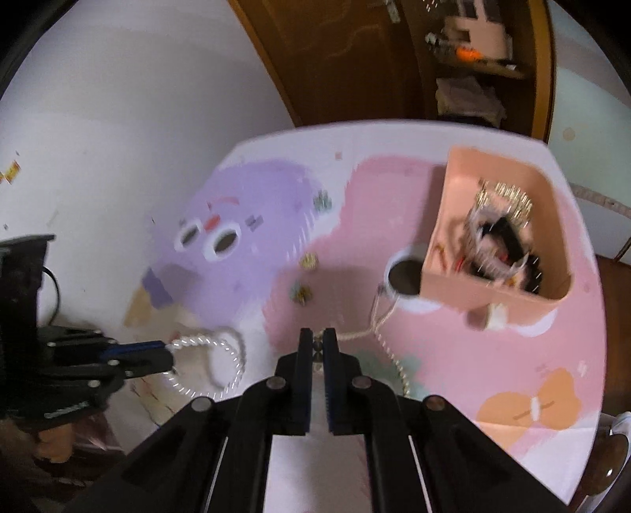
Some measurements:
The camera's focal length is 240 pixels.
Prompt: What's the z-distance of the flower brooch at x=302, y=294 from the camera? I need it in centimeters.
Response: The flower brooch at x=302, y=294 sits about 23.3 centimeters away.

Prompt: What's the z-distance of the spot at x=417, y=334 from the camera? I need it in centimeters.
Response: The spot at x=417, y=334 sits about 17.8 centimeters away.

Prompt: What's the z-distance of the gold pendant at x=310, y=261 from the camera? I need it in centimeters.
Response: The gold pendant at x=310, y=261 sits about 25.1 centimeters away.

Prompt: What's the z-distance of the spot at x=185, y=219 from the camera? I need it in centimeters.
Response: The spot at x=185, y=219 sits about 40.7 centimeters away.

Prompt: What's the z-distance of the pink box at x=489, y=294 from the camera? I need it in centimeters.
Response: The pink box at x=489, y=294 sits about 13.7 centimeters away.

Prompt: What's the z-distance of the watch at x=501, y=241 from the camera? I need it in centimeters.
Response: The watch at x=501, y=241 sits about 17.4 centimeters away.

